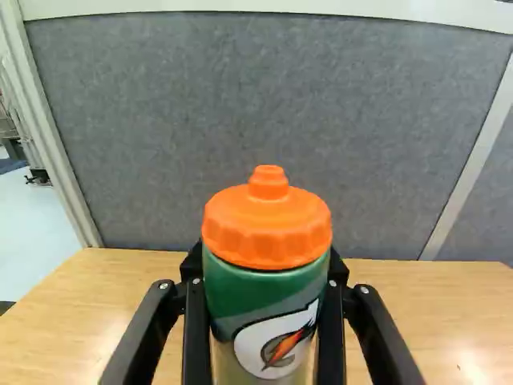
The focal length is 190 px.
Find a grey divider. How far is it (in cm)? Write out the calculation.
Location: (170, 103)
Opposite edges: (57, 124), (473, 142)
Span in the image = √((473 − 57)² + (142 − 124)²) = 416 px
True span ≈ 80.5 cm
Distance from the camera = focal length × true span ÷ span in the image = 190 × 80.5 ÷ 416 = 36.8 cm
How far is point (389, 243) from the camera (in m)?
0.470
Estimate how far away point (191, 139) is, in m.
0.371
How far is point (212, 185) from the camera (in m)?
0.413
